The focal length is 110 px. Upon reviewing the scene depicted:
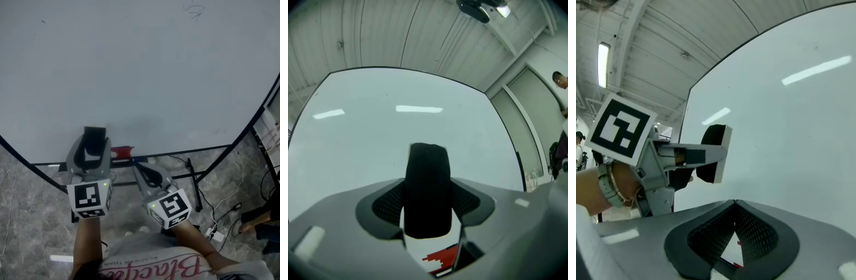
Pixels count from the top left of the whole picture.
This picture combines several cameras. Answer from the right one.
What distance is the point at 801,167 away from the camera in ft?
0.52

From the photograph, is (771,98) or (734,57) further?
(734,57)

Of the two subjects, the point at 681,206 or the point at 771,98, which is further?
the point at 681,206

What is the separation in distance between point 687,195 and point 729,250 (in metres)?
0.26

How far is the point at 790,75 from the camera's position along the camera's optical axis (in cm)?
21.3

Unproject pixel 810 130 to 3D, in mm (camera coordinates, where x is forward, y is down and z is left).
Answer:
(160, -23, -173)

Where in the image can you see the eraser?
[716, 134]

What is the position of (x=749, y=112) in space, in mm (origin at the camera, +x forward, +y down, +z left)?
(286, -75, -88)

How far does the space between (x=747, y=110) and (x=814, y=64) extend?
0.675ft

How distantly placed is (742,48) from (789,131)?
412 mm

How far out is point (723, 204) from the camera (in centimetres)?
8.9

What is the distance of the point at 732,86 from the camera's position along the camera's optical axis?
14.56 inches

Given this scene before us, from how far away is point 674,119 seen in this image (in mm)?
2961

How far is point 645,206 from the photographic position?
0.12m

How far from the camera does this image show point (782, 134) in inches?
7.95

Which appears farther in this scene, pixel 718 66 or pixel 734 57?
pixel 718 66

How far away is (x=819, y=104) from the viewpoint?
0.501ft

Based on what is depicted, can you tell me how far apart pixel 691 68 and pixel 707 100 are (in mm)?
1552
